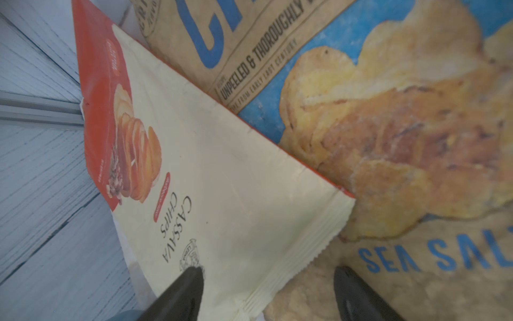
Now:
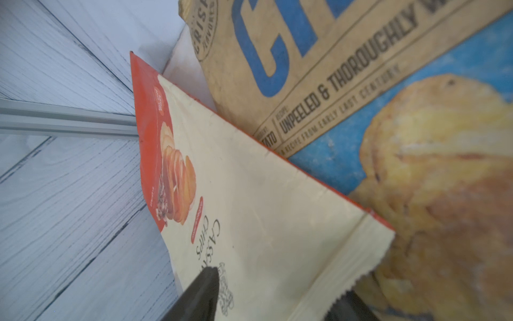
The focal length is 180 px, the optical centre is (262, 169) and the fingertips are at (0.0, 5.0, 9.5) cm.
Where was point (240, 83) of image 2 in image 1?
[185, 56]
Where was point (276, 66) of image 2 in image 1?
[214, 41]
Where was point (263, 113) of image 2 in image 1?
[206, 83]
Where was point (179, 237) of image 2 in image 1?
[138, 216]
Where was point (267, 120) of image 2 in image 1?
[210, 89]
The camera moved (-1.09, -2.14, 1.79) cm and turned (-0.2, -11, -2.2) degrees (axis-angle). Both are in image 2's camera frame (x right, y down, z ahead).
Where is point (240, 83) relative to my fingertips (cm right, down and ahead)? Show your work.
Same point in image 1: (185, 56)
Lens distortion: small, but non-square pixels can throw off triangulation
Depth ≈ 9.8 cm
Right of the camera ≈ -1.2 cm
Down from the camera ≈ -4.4 cm
Offset = (right, down, depth) - fingertips = (-1.2, -4.4, 9.8) - (0.0, 5.0, 9.5) = (-1.2, -9.4, 0.3) cm
Between the fingers? no
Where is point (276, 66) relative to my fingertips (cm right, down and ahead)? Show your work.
Same point in image 1: (214, 41)
Lens distortion: small, but non-square pixels can throw off triangulation
Depth ≈ 7.6 cm
Right of the camera ≈ 0.6 cm
Down from the camera ≈ -4.1 cm
Offset = (right, down, depth) - fingertips = (0.6, -4.1, 7.6) - (0.0, 5.0, 9.5) = (0.6, -9.1, -1.9) cm
Between the fingers? no
